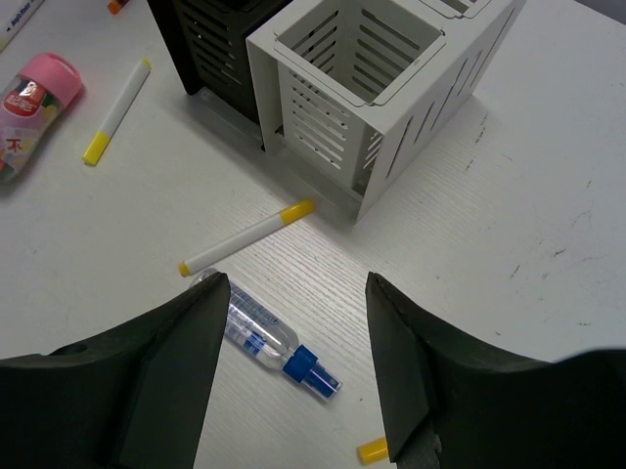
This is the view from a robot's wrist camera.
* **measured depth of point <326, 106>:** 24.6 centimeters
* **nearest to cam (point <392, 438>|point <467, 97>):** point <392, 438>
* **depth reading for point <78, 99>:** 37.5 centimeters
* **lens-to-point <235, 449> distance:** 27.0 centimeters
